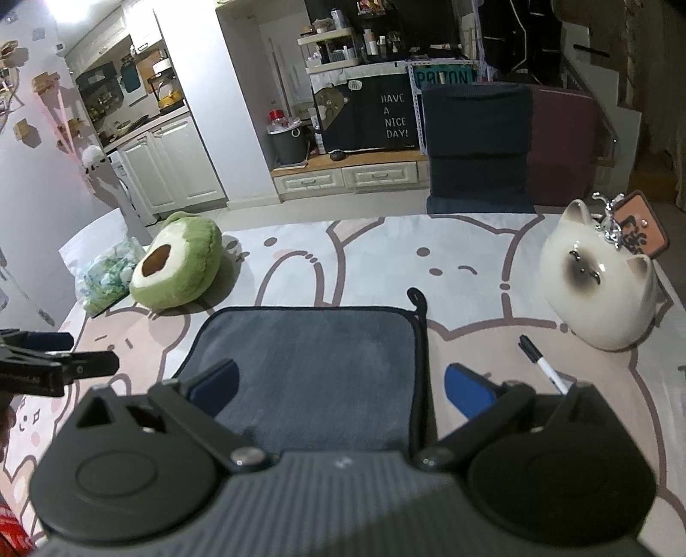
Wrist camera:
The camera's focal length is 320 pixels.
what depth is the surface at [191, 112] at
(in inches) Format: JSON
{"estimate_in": 71.0}
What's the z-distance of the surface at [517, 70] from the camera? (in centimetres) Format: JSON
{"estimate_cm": 123.9}
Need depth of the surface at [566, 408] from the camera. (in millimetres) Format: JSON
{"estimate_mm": 65}
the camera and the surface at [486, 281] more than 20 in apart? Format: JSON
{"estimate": false}
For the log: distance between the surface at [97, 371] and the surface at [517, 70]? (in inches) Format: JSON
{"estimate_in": 79.2}
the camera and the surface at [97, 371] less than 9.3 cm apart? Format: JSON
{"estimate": false}
